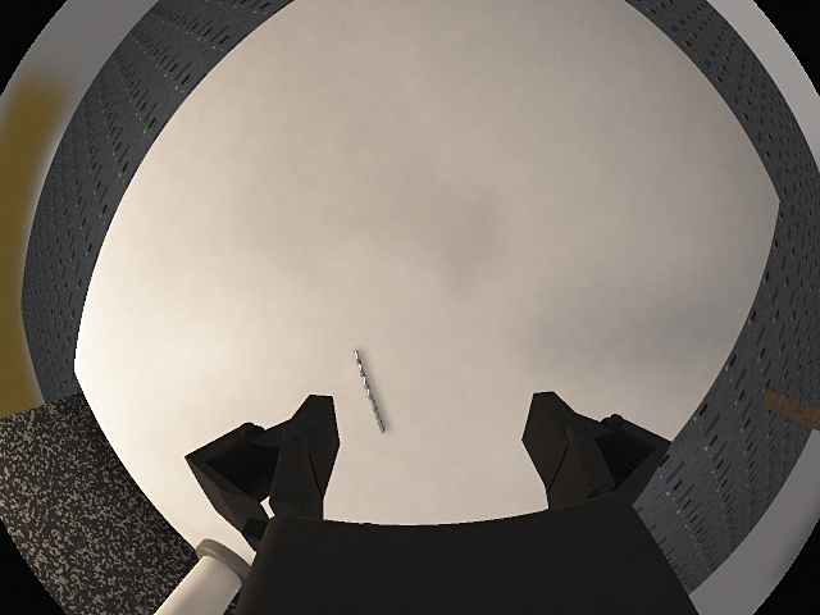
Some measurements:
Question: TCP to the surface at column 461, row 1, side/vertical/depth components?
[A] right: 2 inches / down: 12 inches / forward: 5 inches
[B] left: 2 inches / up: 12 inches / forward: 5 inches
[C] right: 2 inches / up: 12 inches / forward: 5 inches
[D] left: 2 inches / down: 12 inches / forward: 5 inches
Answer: C

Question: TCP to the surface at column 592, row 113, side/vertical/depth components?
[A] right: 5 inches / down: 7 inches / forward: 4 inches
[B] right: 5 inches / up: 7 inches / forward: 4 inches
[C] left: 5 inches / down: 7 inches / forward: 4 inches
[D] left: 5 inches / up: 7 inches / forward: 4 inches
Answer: B

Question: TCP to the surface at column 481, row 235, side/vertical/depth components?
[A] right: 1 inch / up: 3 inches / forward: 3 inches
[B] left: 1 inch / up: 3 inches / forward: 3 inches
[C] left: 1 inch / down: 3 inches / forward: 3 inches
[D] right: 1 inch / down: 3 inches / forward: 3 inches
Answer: A

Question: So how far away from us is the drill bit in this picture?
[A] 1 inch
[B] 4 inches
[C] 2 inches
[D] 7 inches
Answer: D

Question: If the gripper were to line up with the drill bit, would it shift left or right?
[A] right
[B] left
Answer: B

